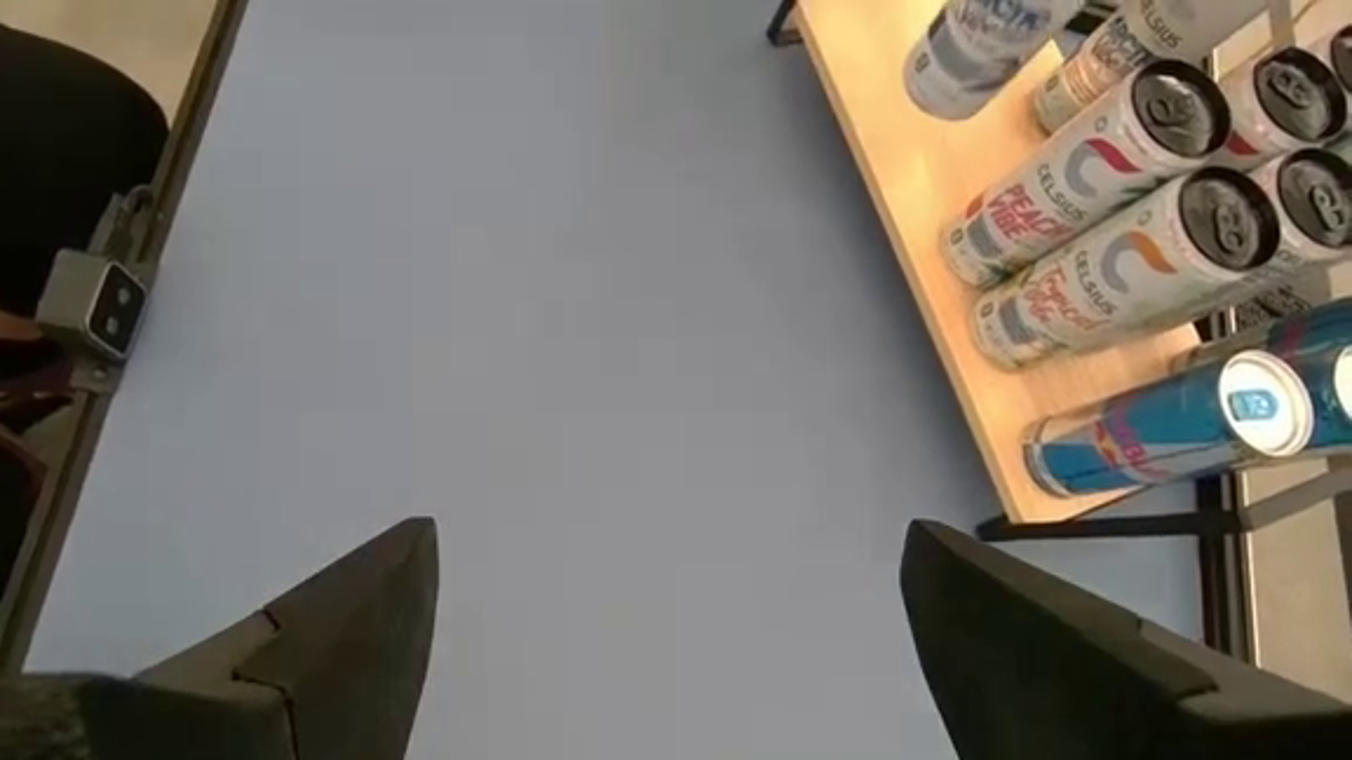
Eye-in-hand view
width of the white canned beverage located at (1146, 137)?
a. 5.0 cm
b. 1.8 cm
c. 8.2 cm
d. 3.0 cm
a
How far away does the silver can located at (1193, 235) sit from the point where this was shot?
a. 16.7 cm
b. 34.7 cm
b
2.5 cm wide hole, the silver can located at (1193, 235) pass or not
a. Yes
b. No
b
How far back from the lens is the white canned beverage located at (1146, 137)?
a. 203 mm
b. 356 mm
b
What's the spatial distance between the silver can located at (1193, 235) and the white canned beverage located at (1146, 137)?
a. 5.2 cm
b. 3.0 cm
a
